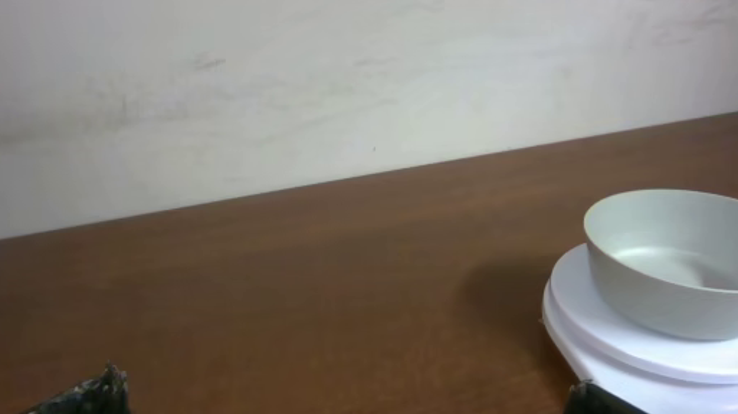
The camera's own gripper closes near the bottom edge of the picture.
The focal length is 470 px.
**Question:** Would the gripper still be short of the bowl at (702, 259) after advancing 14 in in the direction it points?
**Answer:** No.

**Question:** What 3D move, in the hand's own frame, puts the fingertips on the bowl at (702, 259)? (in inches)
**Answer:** Right: 9.5 in, down: 3.2 in, forward: 8.3 in.

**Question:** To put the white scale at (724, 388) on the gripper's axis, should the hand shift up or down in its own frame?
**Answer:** Down.

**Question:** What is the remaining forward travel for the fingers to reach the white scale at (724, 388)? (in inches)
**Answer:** 4.9 in.

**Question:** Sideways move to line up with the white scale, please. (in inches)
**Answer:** Right: 8.2 in.

